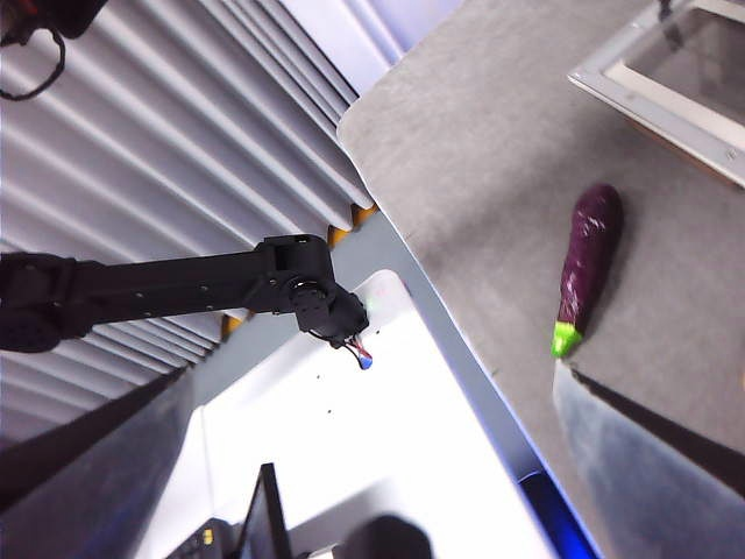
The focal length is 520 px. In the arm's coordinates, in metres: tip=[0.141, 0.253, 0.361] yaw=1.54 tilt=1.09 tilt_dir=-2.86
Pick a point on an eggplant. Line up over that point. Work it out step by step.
Eggplant: at (598, 210)
Going straight down, the gripper lands: below the picture
Error right in the picture ≈ 0.059 m
Error up in the picture ≈ 0.281 m
Picture right, in the arm's axes = (cos(yaw), sin(yaw)) = (cos(1.54), sin(1.54)) = (0.031, 1.000)
Picture up, in the arm's axes = (-sin(yaw), cos(yaw)) = (-1.000, 0.031)
Move = error right × picture right + error up × picture up = 0.059 × (0.031, 1.000) + 0.281 × (-1.000, 0.031) = (-0.279, 0.068) m
Target = tip + move = (0.141, 0.253) + (-0.279, 0.068) = (-0.138, 0.321) m
Length of the move = √((-0.279)² + 0.068²) = 0.287 m
Lined up before the move (within 0.02 m)? 0.287 ≥ 0.02, so no
